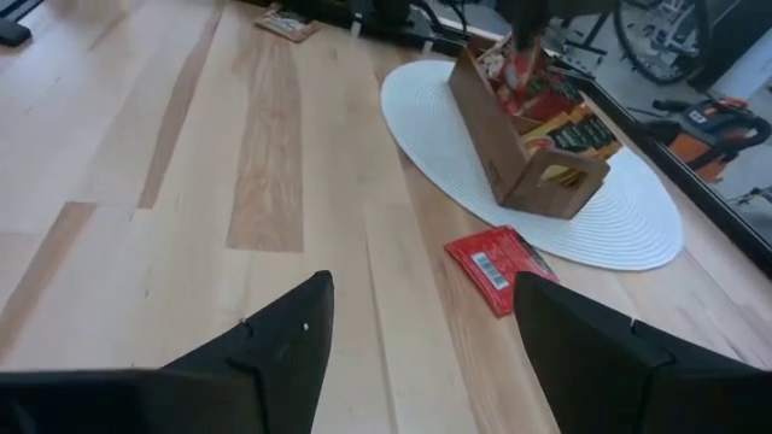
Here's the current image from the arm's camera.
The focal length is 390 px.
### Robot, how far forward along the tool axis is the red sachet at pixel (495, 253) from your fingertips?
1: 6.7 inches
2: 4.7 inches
1

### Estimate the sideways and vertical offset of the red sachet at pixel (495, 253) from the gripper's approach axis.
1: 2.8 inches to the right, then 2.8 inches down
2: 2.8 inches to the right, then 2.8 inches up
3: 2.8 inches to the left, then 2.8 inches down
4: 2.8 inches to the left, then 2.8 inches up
1

